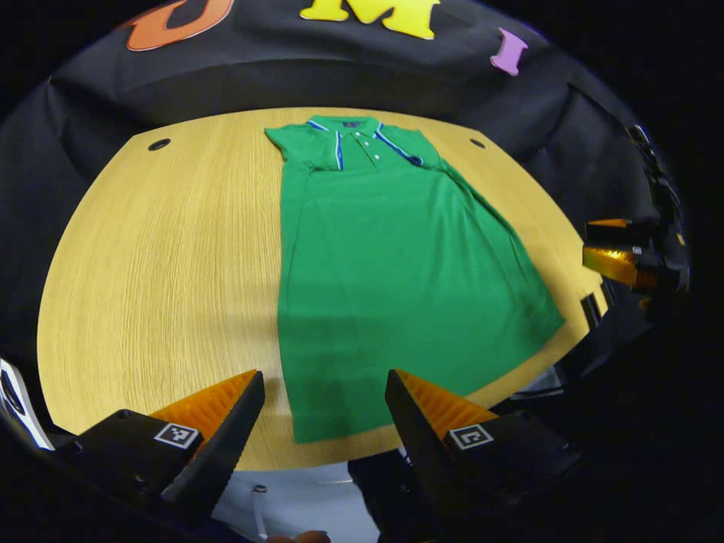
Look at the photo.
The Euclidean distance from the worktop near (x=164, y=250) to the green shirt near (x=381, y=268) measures 24.3 cm.
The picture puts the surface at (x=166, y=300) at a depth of 18.4 cm.
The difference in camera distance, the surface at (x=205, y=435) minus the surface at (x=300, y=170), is -25.7 cm.
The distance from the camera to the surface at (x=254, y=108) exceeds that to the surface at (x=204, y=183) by 17.6 cm.
